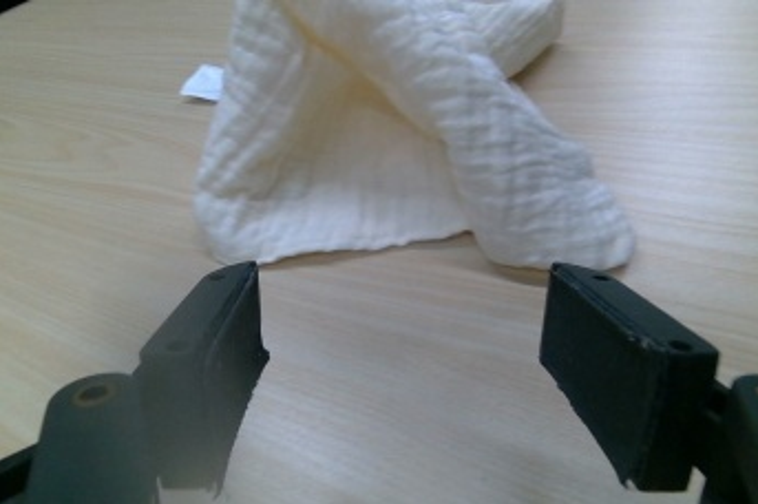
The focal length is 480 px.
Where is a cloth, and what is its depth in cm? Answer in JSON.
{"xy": [412, 142], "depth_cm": 21.3}
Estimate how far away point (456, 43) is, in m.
0.172
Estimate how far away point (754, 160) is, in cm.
19.4
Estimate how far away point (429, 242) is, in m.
0.191
